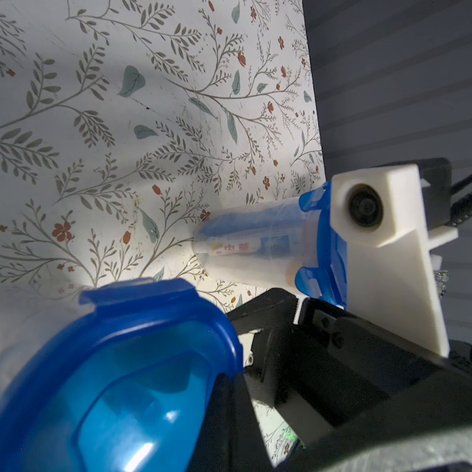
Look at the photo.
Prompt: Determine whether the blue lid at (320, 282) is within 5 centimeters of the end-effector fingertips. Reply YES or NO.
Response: NO

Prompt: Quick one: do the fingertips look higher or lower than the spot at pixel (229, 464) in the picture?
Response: higher

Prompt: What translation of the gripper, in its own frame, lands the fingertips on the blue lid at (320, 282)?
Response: 6.5 centimeters to the right / 2.1 centimeters down / 8.7 centimeters forward

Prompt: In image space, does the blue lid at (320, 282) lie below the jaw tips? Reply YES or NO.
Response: NO

